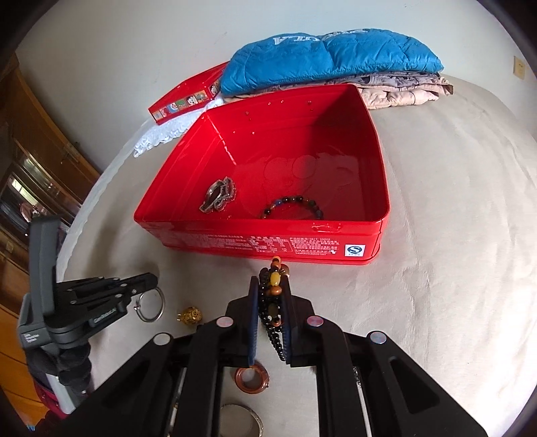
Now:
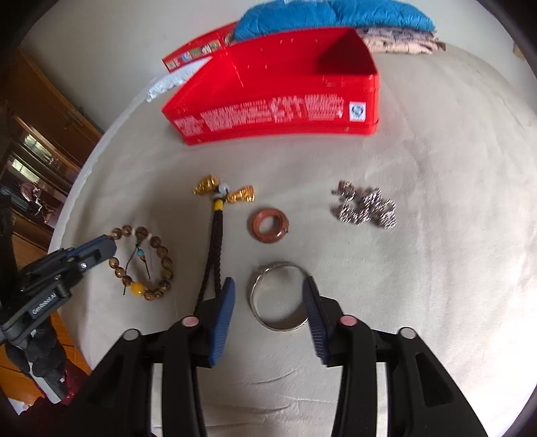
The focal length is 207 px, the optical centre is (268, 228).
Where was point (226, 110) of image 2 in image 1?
[201, 236]
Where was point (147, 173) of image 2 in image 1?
[131, 269]
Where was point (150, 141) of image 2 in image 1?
[134, 222]
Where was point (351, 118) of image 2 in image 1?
[347, 255]
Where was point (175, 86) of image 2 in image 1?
[161, 144]
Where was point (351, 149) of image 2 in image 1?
[342, 290]
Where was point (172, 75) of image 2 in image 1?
[158, 128]
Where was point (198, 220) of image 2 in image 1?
hidden
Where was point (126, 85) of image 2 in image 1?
[118, 125]
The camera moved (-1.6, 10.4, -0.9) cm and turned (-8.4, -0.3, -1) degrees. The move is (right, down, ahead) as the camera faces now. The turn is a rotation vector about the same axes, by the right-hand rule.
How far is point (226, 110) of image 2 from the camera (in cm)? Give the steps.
Match in image 1: (201, 236)
Lens distortion: too large to triangulate
Depth by eye: about 18.8 cm
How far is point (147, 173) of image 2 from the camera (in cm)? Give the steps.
Match in image 1: (131, 269)
Lens distortion: too large to triangulate
Depth by eye: about 26.6 cm
